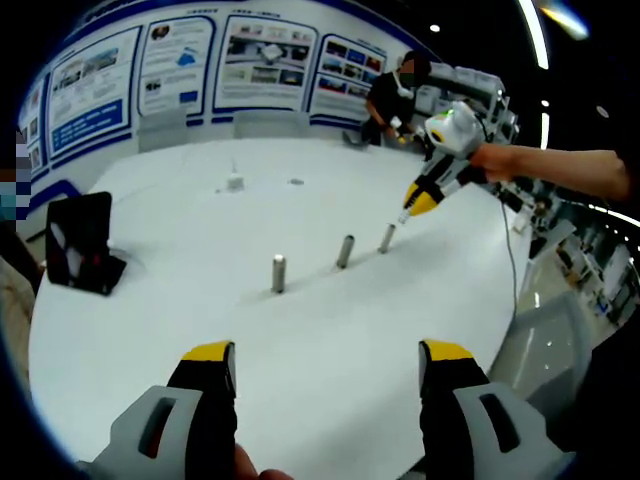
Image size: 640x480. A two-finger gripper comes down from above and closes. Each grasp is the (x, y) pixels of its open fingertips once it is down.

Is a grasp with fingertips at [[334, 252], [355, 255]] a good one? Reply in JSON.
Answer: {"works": true}

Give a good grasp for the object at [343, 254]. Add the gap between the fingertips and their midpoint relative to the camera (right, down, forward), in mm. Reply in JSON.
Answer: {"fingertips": [[331, 247], [359, 260]], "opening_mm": 47, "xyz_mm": [32, 13, 314]}

